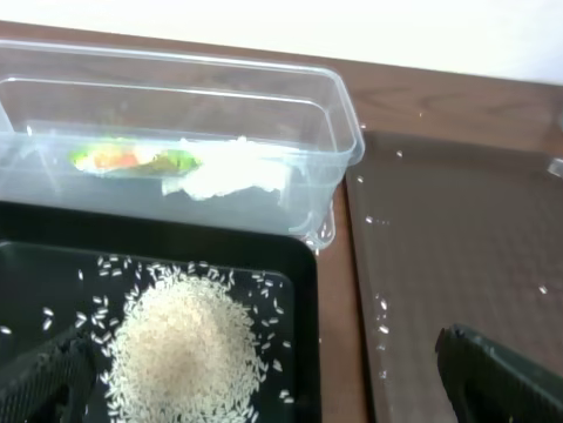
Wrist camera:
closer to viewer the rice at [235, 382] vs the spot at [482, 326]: the rice at [235, 382]
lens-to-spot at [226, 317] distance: 11 inches
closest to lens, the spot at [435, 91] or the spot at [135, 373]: the spot at [135, 373]
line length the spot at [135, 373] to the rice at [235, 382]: 3 inches
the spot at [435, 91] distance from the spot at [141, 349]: 21 inches
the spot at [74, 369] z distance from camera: 3 inches
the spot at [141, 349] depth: 10 inches
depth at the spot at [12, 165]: 10 inches
